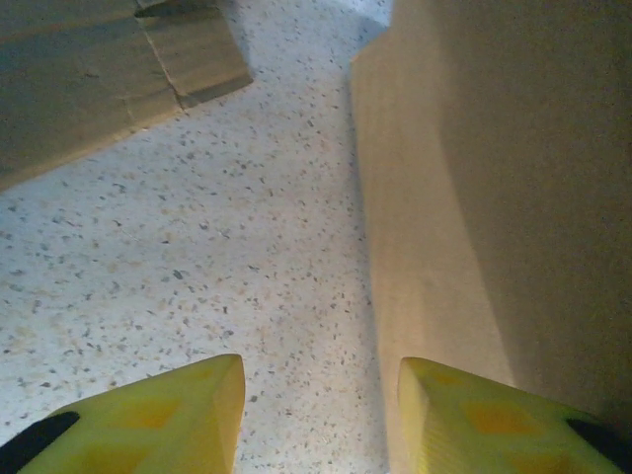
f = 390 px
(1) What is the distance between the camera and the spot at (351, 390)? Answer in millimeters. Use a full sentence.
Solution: The camera is separated from the spot at (351, 390) by 236 millimeters.
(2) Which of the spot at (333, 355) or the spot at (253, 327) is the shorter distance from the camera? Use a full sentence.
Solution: Measured from the camera, the closer of the spot at (333, 355) and the spot at (253, 327) is the spot at (253, 327).
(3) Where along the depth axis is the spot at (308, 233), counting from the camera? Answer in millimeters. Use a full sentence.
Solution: Seen from the camera, the spot at (308, 233) lies at a depth of 229 millimeters.
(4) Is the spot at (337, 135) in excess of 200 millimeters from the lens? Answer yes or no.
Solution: yes
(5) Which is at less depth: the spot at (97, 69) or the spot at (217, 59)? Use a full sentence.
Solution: Depth-wise, of the spot at (97, 69) and the spot at (217, 59), the nearer is the spot at (97, 69).
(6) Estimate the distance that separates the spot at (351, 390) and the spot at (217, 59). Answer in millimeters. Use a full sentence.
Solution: As the crow flies, the spot at (351, 390) to the spot at (217, 59) is 204 millimeters.
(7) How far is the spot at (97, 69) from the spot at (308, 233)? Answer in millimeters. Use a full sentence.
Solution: The Euclidean distance from the spot at (97, 69) to the spot at (308, 233) measures 131 millimeters.
